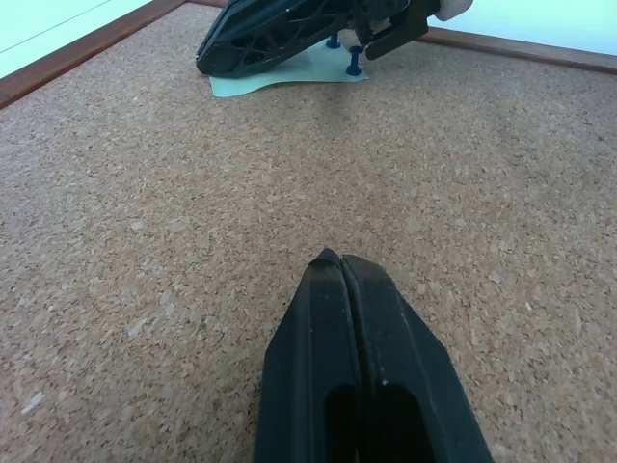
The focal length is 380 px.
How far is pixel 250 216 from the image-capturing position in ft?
0.399

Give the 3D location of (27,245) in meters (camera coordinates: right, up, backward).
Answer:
(-0.085, -0.003, -0.113)

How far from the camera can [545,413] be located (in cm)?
8.5

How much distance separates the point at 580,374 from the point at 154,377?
10.1 centimetres

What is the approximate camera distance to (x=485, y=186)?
0.437 ft

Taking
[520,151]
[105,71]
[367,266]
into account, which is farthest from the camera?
[105,71]

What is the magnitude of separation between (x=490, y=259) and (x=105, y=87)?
0.178 meters

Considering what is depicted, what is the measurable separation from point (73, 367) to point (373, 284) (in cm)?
7.3

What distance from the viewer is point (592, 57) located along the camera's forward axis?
0.647 ft

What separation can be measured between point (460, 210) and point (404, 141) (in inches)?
1.57

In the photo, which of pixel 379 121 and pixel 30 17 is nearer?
pixel 379 121

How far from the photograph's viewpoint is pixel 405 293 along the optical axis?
105 millimetres

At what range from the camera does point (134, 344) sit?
93mm

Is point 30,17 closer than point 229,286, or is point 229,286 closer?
point 229,286

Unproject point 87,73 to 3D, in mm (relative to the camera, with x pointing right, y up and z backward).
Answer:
(-108, 79, -183)

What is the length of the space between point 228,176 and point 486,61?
0.155 meters

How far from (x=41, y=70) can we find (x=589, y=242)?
0.239 m

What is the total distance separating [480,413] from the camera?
3.33 inches

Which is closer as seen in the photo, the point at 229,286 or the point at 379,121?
the point at 229,286

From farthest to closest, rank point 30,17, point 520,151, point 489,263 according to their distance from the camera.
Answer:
point 30,17, point 520,151, point 489,263

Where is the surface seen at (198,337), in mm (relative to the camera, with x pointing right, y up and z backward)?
(-28, -25, -95)

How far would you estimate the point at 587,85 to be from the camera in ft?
0.602

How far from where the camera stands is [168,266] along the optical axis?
10.8 centimetres
